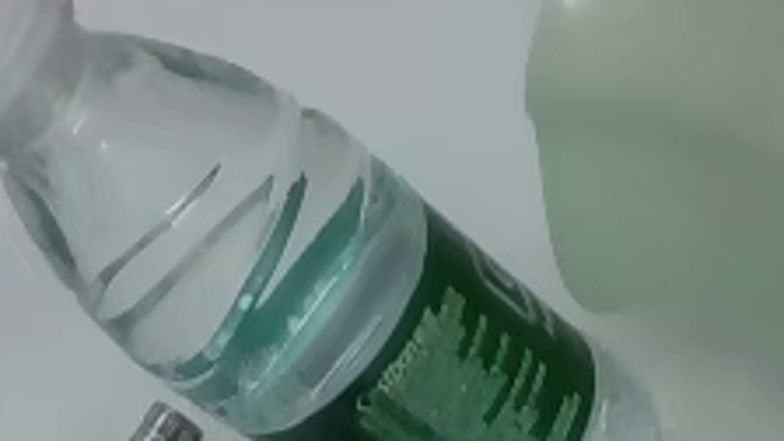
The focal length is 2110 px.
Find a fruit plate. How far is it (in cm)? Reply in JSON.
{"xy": [754, 169], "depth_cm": 45.5}
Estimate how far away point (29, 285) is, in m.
0.700
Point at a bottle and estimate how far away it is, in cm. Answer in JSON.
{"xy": [246, 250], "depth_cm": 38.4}
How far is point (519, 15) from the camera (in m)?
0.584
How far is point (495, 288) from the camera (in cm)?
41.8
